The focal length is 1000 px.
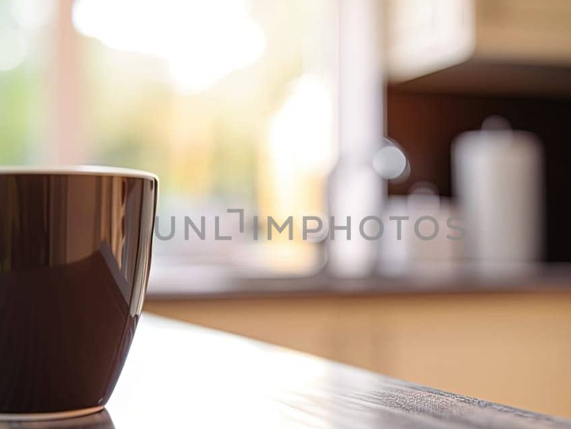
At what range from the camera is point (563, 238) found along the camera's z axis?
10.9 feet

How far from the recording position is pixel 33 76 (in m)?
2.84

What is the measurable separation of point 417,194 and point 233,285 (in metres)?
0.93

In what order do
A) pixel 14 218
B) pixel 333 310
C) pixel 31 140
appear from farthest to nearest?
pixel 31 140
pixel 333 310
pixel 14 218

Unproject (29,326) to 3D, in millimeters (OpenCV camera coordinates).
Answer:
(-97, 43, 382)

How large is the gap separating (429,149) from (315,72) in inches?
17.1

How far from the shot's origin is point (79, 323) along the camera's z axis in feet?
1.28

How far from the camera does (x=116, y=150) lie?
9.64 ft

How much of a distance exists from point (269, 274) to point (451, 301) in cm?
68

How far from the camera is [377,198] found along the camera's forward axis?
303 cm

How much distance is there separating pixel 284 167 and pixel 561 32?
0.92 metres

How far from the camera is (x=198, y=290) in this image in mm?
2204

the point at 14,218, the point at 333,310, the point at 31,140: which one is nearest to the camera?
the point at 14,218

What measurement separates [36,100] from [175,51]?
44cm

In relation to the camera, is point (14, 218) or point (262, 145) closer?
point (14, 218)

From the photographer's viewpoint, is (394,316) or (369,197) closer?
(394,316)

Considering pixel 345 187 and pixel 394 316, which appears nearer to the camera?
pixel 394 316

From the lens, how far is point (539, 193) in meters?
3.30

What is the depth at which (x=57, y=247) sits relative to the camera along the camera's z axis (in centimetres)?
39

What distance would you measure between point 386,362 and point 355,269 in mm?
665

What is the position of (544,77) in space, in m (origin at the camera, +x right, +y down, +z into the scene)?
(0.81, -0.43, 3.11)

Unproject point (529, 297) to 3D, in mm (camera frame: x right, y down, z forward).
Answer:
(605, 205, 2468)

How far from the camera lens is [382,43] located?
3050 millimetres
